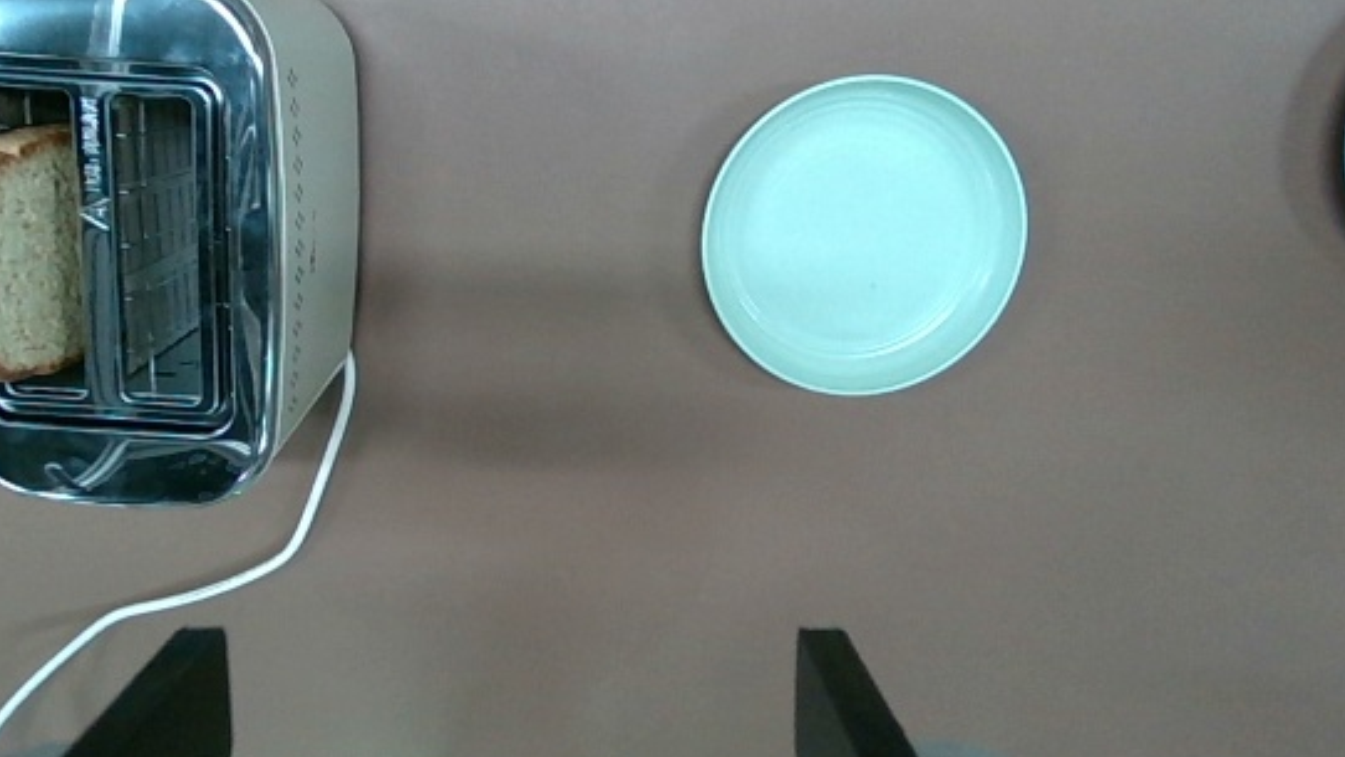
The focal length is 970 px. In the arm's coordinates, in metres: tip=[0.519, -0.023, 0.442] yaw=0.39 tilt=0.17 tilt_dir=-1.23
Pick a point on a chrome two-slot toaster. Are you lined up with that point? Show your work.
Chrome two-slot toaster: pixel (199, 85)
Going straight down, the gripper lands at: (567, 195)
Offset right in the picture ~ -0.150 m
Offset up in the picture ~ 0.081 m
Picture right, in the arm's axes = (cos(yaw), sin(yaw)) = (cos(0.39), sin(0.39)) = (0.925, 0.380)
Picture up, in the arm's axes = (-sin(yaw), cos(yaw)) = (-0.380, 0.925)
Move = offset right * picture right + offset up * picture up = -0.150 * (0.925, 0.380) + 0.081 * (-0.380, 0.925) = (-0.170, 0.018) m
New position = tip + move = (0.519, -0.023) + (-0.170, 0.018) = (0.349, -0.005) m
Distance to move = sqrt((-0.170)**2 + 0.018**2) = 0.171 m
Lined up (within 0.02 m)? 0.171 >= 0.02, so no
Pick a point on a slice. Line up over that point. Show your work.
Slice: pixel (1, 199)
Going straight down, the gripper lands at: (567, 195)
Offset right in the picture ~ -0.227 m
Offset up in the picture ~ 0.038 m
Picture right, in the arm's axes = (cos(yaw), sin(yaw)) = (cos(0.39), sin(0.39)) = (0.925, 0.380)
Picture up, in the arm's axes = (-sin(yaw), cos(yaw)) = (-0.380, 0.925)
Move = offset right * picture right + offset up * picture up = -0.227 * (0.925, 0.380) + 0.038 * (-0.380, 0.925) = (-0.224, -0.051) m
New position = tip + move = (0.519, -0.023) + (-0.224, -0.051) = (0.295, -0.074) m
Distance to move = sqrt((-0.224)**2 + (-0.051)**2) = 0.230 m
Lined up before moving (within 0.02 m)? 0.230 >= 0.02, so no
